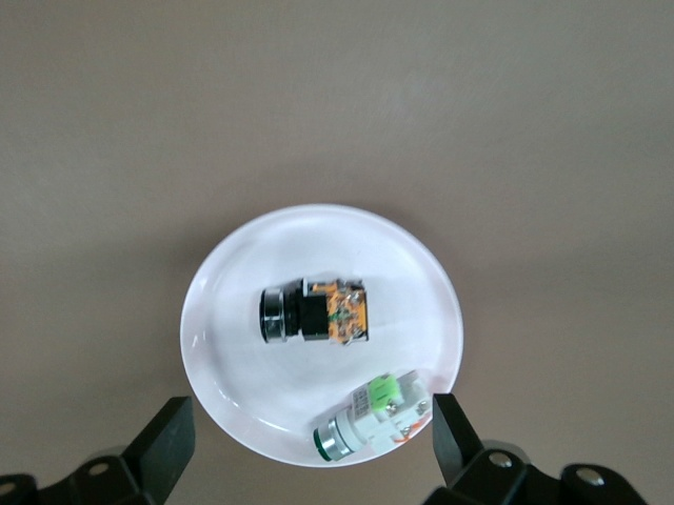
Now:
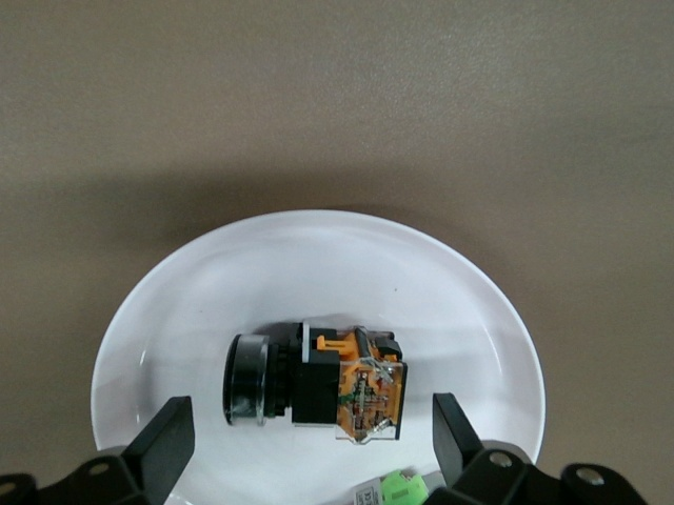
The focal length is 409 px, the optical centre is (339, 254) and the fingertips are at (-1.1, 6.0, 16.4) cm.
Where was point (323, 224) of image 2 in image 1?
[309, 215]
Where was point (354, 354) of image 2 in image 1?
[335, 290]
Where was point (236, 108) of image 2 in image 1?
[250, 156]
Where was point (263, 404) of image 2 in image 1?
[284, 328]
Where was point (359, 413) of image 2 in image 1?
[342, 326]
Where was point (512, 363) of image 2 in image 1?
[436, 290]
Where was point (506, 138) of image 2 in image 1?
[411, 152]
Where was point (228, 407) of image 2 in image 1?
[264, 332]
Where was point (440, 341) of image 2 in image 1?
[392, 282]
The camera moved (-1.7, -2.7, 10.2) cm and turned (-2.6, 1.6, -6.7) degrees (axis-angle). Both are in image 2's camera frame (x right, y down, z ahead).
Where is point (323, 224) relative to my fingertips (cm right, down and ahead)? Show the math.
In image 1: (309, 215)
Lens distortion: small
Without the rotation = (309, 215) rotated by (2.6, -1.6, 6.7) degrees = (303, 192)
Disparity in y = 192 − 224 = -32 px
Pixels from centre = 192 − 254 = -62 px
Depth = (focal length × move down − pixels from centre × move ahead) ÷ disparity = (409 × (-2.7) − (-62) × 10.2) ÷ (-32) = (-1104.3 − (-632.4)) ÷ (-32) = -471.9 ÷ (-32) = 14.7 cm
Right of the camera = (x − centre x) × depth ÷ focal length = (323 − 339) × 14.7 ÷ 409 = -0.6 cm
Down from the camera = (y − centre y) × depth ÷ focal length = (224 − 254) × 14.7 ÷ 409 = -1.1 cm
Offset = (right, down, depth) − fingertips = (-0.6, -1.1, 14.7) − (-1.1, 6.0, 16.4) = (0.5, -7.1, -1.7) cm
Would the fingertips close on that exact spot? no
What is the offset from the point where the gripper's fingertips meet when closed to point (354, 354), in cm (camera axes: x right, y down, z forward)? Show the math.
In image 1: (335, 290)
Lens distortion: small
Without the rotation = (335, 290) rotated by (2.6, -1.6, 6.7) degrees = (321, 270)
Disparity in y = 270 − 354 = -84 px
Pixels from centre = 270 − 254 = 16 px
Depth = (focal length × move down − pixels from centre × move ahead) ÷ disparity = (409 × (-2.7) − 16 × 10.2) ÷ (-84) = (-1104.3 − 163.2) ÷ (-84) = -1267.5 ÷ (-84) = 15.1 cm
Right of the camera = (x − centre x) × depth ÷ focal length = (354 − 339) × 15.1 ÷ 409 = 0.6 cm
Down from the camera = (y − centre y) × depth ÷ focal length = (354 − 254) × 15.1 ÷ 409 = 3.7 cm
Offset = (right, down, depth) − fingertips = (0.6, 3.7, 15.1) − (-1.1, 6.0, 16.4) = (1.7, -2.3, -1.3) cm
Would the fingertips close on that exact spot? no
